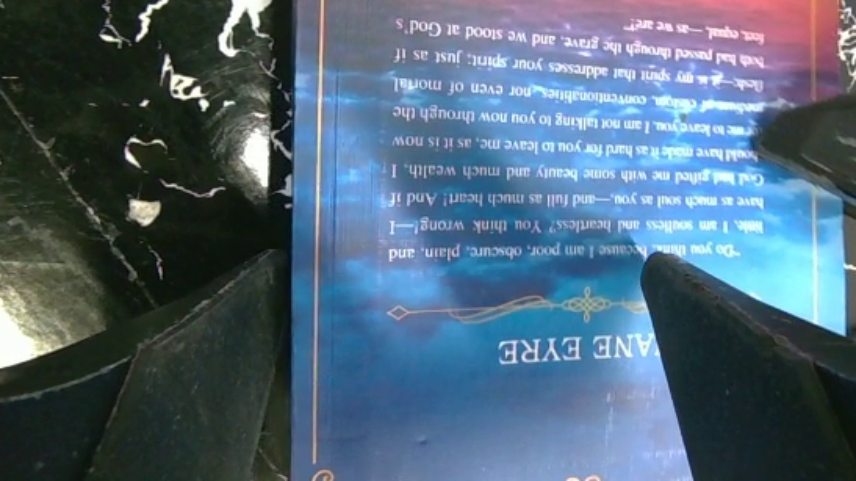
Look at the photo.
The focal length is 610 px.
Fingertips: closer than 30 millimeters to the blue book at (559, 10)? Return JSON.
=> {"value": false}
